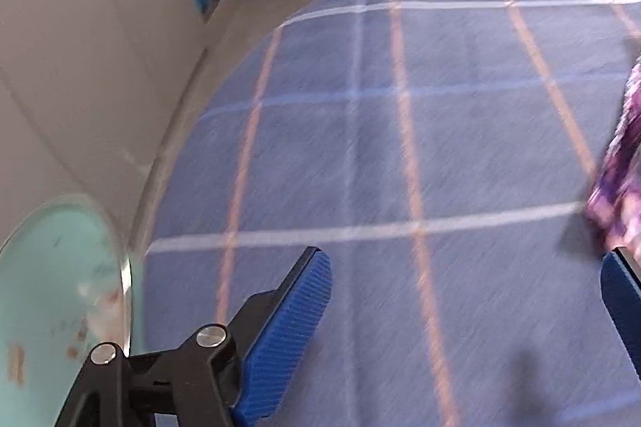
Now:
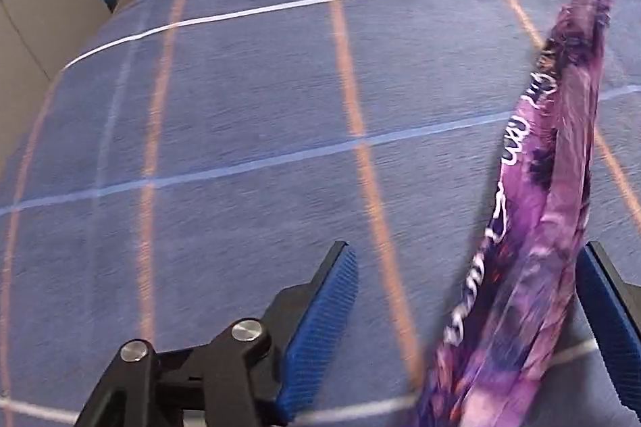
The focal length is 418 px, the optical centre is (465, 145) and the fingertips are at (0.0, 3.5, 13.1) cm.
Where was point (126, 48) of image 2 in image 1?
[352, 15]
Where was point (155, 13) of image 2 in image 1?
out of view
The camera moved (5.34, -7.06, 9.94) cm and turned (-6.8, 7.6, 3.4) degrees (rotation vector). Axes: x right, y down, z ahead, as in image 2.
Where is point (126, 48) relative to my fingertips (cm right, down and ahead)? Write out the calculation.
In image 1: (352, 15)
Lens distortion: too large to triangulate
Estimated depth ~ 16.2 cm
Right of the camera ~ -17.9 cm
Down from the camera ~ -5.1 cm
Offset = (right, down, depth) - fingertips = (-17.9, -5.1, 16.2) - (0.0, 3.5, 13.1) = (-17.9, -8.6, 3.1) cm
Between the fingers? no
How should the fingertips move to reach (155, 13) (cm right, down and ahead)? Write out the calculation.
In image 1: out of view, so can't triangulate
Estimated depth ~ 17.7 cm
Right of the camera ~ -17.4 cm
Down from the camera ~ -7.4 cm
Offset = (right, down, depth) - fingertips = (-17.4, -7.4, 17.7) - (0.0, 3.5, 13.1) = (-17.4, -10.9, 4.6) cm
Between the fingers? no
